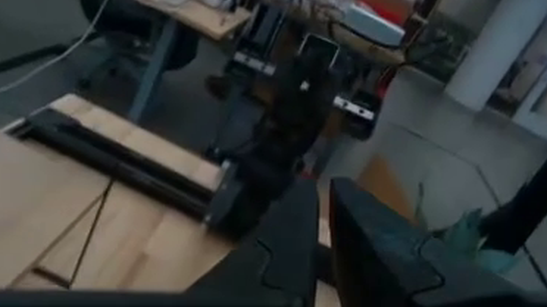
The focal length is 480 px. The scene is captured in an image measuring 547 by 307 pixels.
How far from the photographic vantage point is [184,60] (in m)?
2.626

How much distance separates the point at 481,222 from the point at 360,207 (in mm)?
659

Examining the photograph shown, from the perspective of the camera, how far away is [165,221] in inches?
28.90

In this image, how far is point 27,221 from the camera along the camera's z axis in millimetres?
415

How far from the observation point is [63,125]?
0.787m

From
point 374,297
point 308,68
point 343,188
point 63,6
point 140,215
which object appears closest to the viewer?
point 374,297

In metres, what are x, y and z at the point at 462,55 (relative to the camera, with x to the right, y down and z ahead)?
(1.918, -0.999, 4.724)

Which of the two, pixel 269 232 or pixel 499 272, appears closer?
pixel 269 232

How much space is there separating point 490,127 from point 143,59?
3.619 m

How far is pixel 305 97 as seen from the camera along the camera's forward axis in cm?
53.5

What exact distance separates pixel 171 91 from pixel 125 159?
2354 mm

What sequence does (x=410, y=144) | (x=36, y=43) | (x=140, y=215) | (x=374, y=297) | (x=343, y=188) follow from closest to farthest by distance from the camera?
(x=374, y=297) → (x=343, y=188) → (x=140, y=215) → (x=36, y=43) → (x=410, y=144)

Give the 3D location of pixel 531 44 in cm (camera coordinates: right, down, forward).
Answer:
(254.2, -106.9, 454.5)

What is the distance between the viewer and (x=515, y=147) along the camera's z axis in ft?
15.572

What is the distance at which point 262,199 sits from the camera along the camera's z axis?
747 mm

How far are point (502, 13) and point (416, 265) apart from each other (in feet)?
17.016

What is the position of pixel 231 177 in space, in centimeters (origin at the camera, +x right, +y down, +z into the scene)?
(-6.6, 3.6, 76.4)

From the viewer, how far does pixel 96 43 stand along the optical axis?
10.493 ft

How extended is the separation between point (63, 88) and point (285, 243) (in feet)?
9.067

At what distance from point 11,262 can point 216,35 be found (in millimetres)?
1786

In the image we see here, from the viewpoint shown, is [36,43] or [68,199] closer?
[68,199]

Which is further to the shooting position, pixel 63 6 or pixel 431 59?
pixel 431 59

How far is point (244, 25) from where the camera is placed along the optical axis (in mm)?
2440
